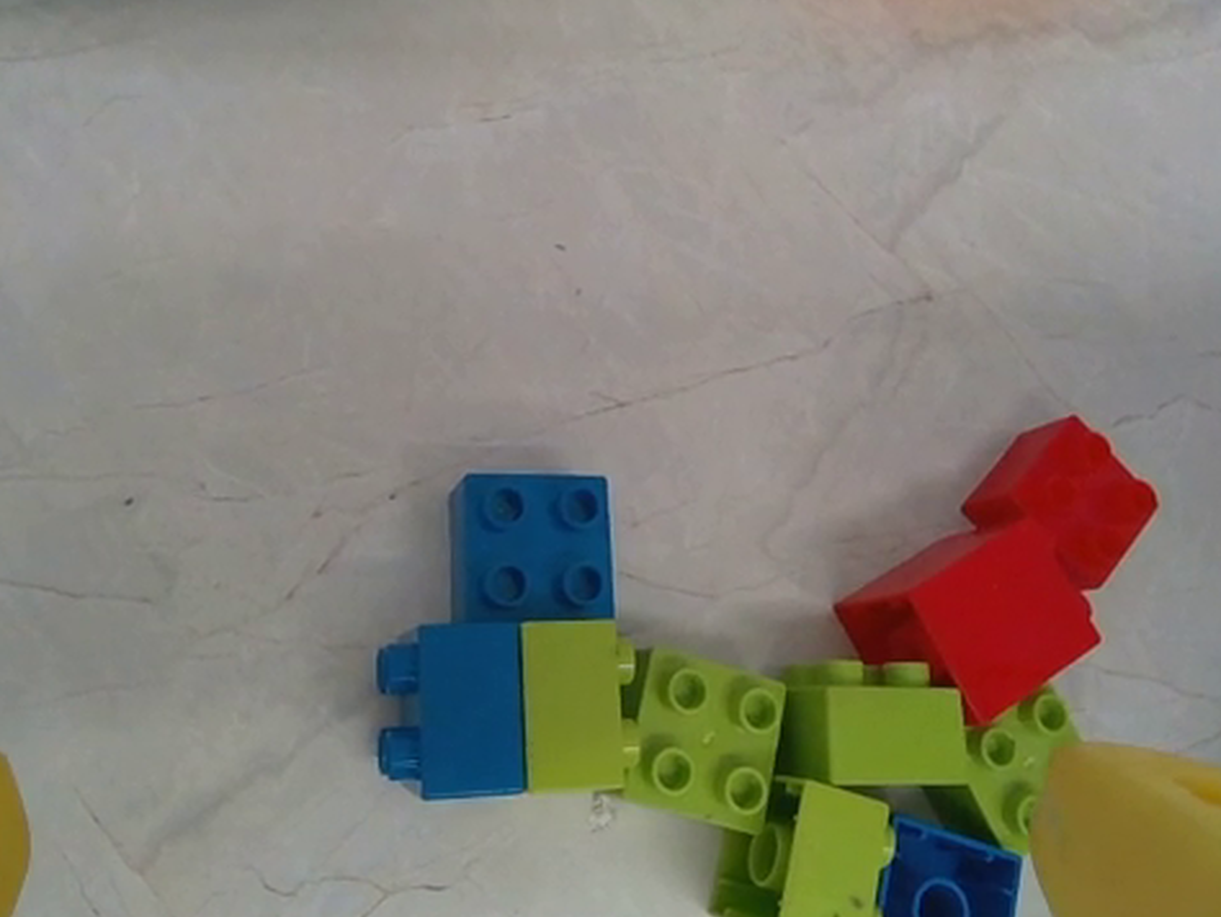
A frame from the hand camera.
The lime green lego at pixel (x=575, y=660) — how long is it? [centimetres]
About 3.1 cm.
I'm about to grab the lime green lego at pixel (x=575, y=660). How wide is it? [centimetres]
About 1.9 cm.
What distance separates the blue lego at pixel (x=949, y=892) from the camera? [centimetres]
About 20.9 cm.
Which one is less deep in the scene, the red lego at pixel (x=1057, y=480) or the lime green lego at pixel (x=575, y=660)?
The lime green lego.
